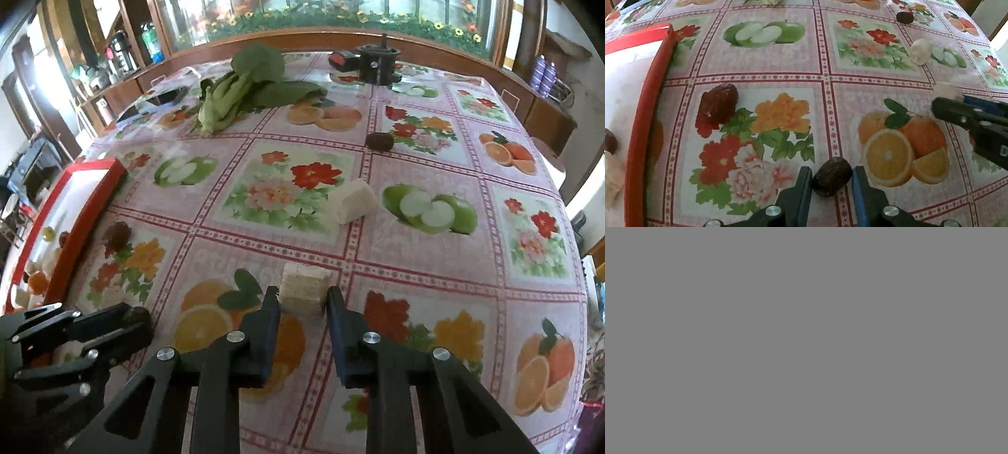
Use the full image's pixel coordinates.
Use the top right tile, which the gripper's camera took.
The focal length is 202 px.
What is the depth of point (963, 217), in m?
0.132
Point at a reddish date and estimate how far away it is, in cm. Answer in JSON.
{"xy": [717, 103], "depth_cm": 12.4}
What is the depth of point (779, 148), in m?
0.134
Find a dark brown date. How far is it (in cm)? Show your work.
Location: (832, 176)
Edge pixels: (816, 193), (847, 161)
Size in pixels = sqrt((847 - 816)**2 + (193 - 161)**2) = 45 px
True size ~ 2.7 cm
Distance from the camera = focal length * true size / size in pixels = 202 * 2.7 / 45 = 12.1 cm
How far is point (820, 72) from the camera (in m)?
0.174
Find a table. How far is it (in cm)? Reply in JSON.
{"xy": [821, 72], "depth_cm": 17.5}
